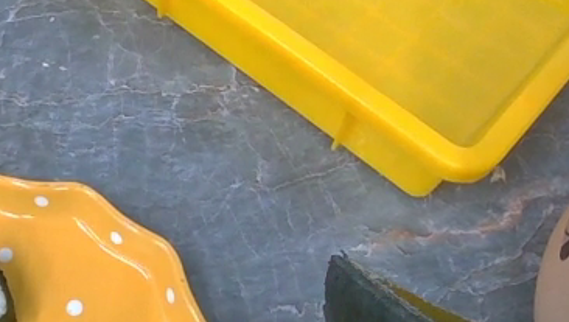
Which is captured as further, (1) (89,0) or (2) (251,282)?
(1) (89,0)

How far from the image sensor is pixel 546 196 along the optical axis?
14.80 inches

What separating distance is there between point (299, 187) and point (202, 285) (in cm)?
7.3

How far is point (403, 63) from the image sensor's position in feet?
1.314

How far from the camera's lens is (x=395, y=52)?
1.324ft

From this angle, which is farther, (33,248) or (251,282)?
(251,282)

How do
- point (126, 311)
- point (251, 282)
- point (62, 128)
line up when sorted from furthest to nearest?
point (62, 128) → point (251, 282) → point (126, 311)

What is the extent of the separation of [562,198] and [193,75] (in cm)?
20.0

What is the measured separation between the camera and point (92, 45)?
0.380 m

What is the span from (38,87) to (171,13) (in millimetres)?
88

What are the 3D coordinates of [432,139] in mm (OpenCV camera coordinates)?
(60, -9, 306)

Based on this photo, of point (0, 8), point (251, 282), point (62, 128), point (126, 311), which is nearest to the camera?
point (126, 311)

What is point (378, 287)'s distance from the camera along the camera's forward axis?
0.410 feet

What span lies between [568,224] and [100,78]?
23.9cm

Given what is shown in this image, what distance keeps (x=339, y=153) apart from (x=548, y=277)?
0.113 meters

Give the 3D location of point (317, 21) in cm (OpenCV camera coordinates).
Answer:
(1.7, -8.1, 40.7)

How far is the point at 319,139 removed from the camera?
37.2 cm

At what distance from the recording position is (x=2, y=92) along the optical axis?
0.358m

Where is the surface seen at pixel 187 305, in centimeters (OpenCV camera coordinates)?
(-4.3, 6.4, 29.4)

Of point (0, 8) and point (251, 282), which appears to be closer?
point (251, 282)

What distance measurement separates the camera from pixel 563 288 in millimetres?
297

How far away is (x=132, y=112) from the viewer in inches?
14.30
